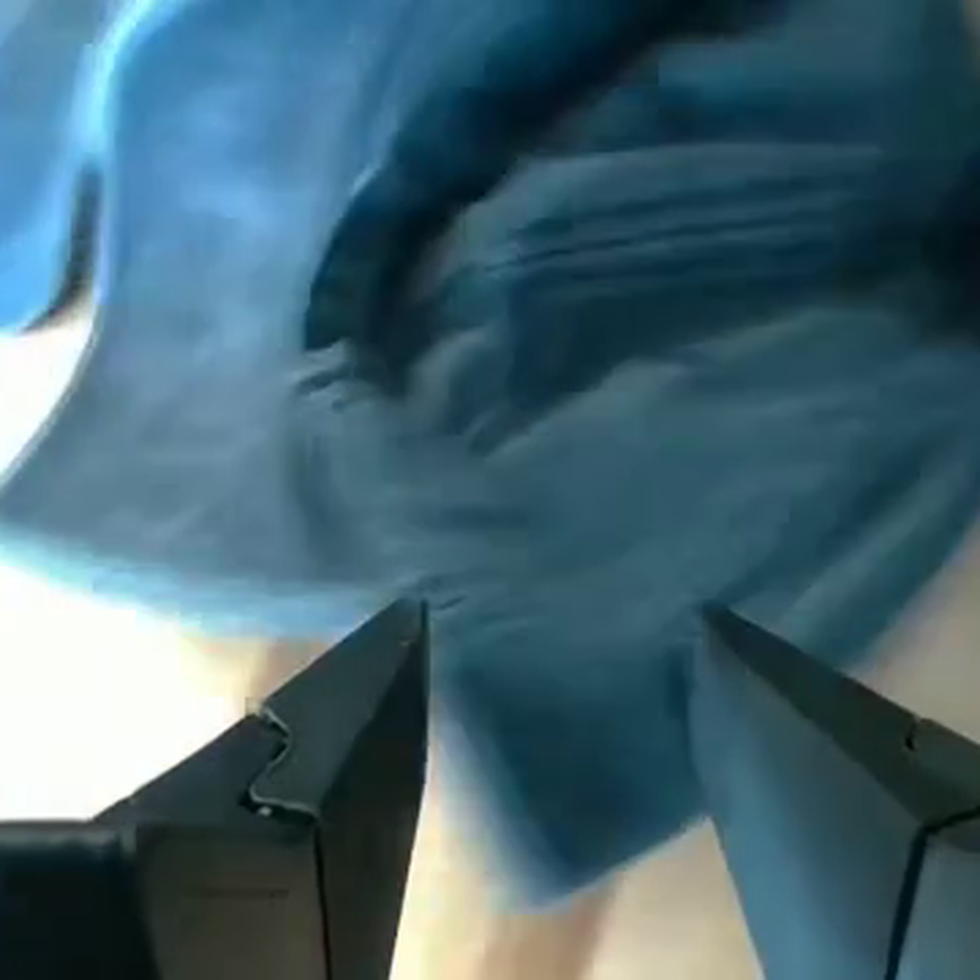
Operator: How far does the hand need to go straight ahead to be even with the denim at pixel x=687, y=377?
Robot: about 0.080 m
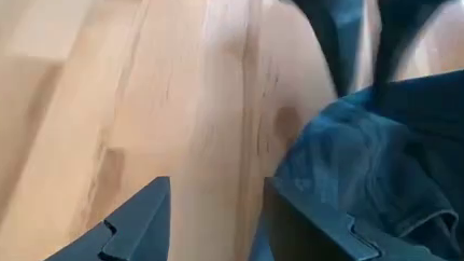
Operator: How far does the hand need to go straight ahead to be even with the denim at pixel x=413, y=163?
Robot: about 0.093 m
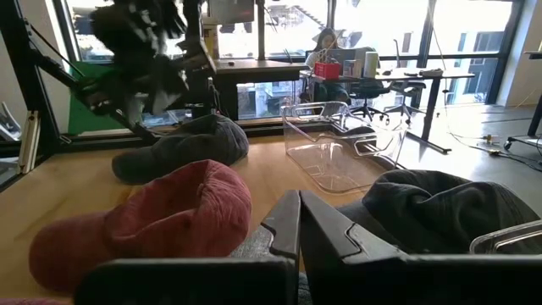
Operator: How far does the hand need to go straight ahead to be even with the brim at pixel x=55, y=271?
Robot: about 0.111 m
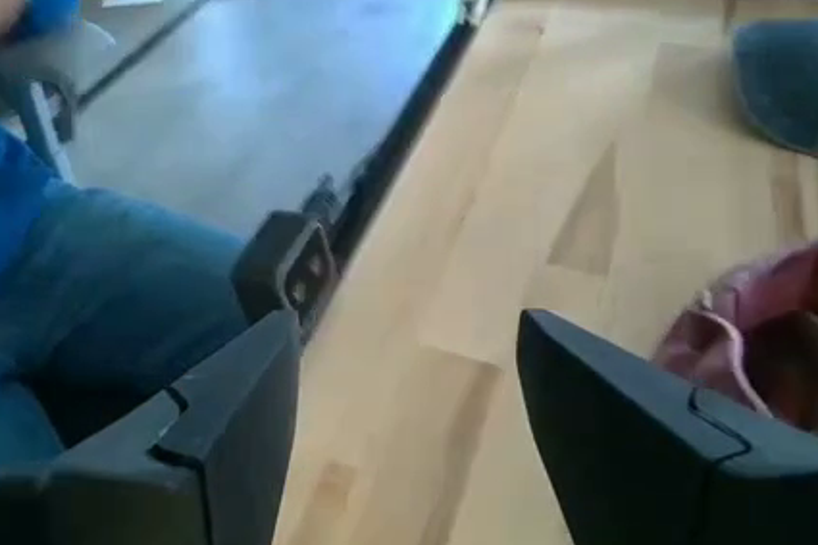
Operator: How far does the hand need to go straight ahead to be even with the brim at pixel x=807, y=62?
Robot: about 0.289 m
